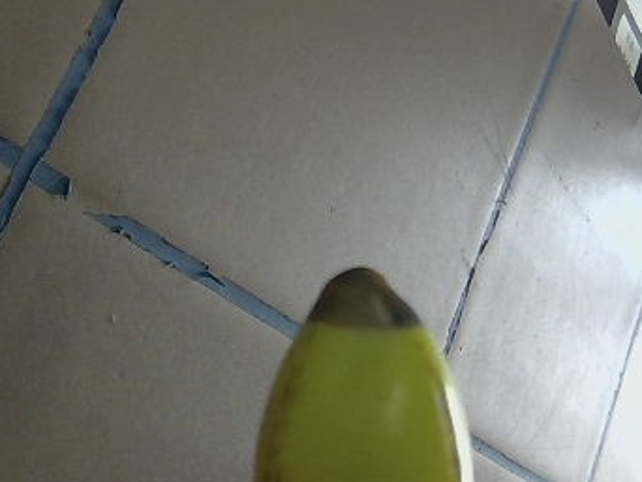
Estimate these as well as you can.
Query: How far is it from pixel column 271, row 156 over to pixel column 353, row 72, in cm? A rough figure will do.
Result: 8 centimeters.
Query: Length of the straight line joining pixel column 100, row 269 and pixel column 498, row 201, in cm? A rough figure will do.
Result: 38 centimeters.
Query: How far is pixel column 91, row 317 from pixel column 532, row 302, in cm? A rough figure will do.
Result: 47 centimeters.
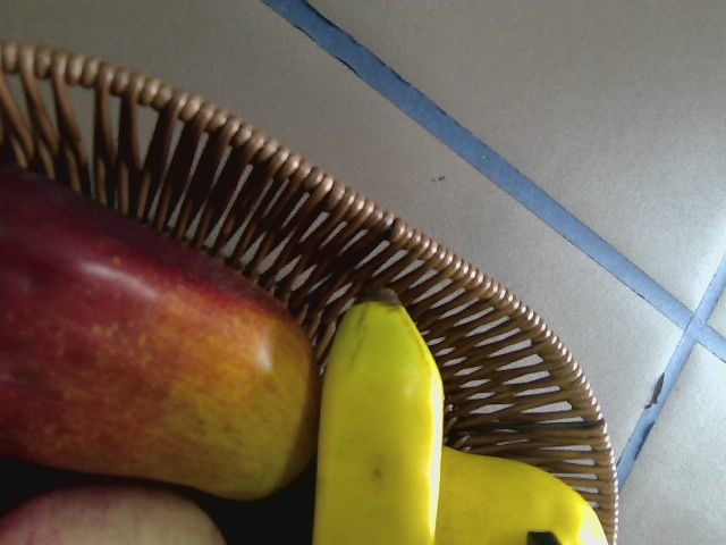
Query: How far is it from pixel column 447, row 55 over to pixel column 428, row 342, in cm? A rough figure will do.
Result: 11 centimeters.
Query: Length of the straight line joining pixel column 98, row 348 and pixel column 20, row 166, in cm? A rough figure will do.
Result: 5 centimeters.
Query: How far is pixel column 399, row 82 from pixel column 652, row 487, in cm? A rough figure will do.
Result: 23 centimeters.
